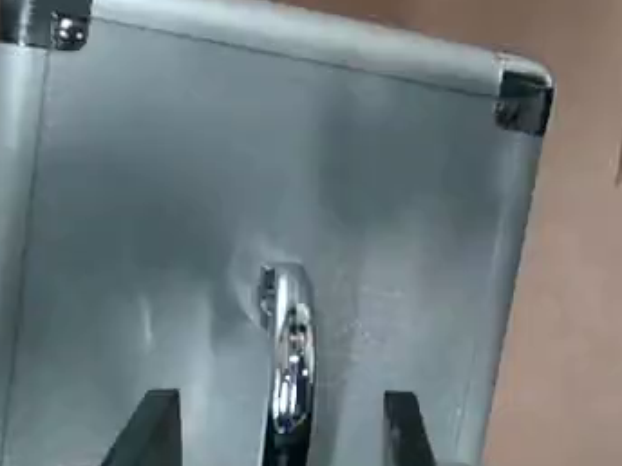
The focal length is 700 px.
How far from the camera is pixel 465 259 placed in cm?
20.6

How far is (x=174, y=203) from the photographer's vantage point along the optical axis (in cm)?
17.9

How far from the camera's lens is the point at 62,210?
0.558 ft

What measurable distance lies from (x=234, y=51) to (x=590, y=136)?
28.5 centimetres

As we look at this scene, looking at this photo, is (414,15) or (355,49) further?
(414,15)

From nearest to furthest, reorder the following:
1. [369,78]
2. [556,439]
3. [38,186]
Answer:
[38,186], [369,78], [556,439]

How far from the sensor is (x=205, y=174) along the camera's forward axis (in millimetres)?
180

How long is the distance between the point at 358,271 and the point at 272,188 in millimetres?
35

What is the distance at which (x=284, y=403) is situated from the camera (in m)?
0.154

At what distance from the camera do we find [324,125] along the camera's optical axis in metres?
0.186

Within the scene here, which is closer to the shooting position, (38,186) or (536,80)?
(38,186)

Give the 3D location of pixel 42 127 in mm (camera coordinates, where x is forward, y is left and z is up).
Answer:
(165, 63, 25)

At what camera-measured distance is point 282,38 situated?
0.179 metres

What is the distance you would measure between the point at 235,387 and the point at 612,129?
0.301m

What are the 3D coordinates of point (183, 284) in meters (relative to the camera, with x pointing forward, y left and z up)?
(0.184, 0.033, -0.013)

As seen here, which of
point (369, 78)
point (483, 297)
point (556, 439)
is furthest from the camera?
point (556, 439)

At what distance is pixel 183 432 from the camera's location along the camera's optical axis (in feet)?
0.630

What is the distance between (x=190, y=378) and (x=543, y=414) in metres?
0.299

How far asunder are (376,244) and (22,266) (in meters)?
0.092

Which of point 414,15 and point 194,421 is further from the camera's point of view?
point 414,15

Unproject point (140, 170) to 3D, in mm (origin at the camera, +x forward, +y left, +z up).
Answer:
(174, 42, 16)

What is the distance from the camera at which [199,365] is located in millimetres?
190
